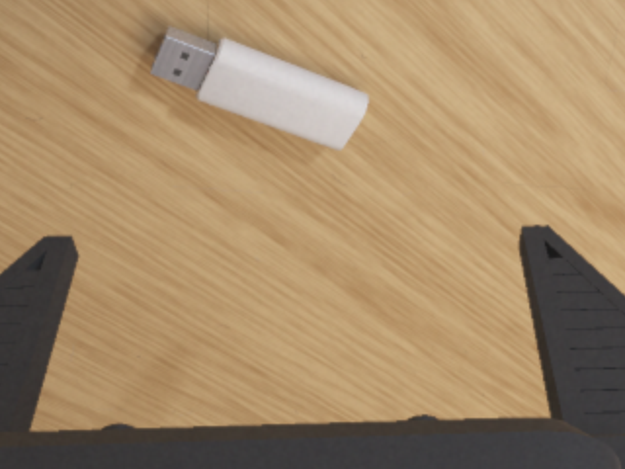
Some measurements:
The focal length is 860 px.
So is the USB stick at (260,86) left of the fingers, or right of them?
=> left
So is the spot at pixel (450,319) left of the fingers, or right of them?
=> right
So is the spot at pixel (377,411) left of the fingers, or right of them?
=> right
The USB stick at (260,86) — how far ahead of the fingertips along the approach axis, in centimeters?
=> around 6.0 centimeters
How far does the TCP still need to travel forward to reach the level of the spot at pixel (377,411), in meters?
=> around 0.065 meters
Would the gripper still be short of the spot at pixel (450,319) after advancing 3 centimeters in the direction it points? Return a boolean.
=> true
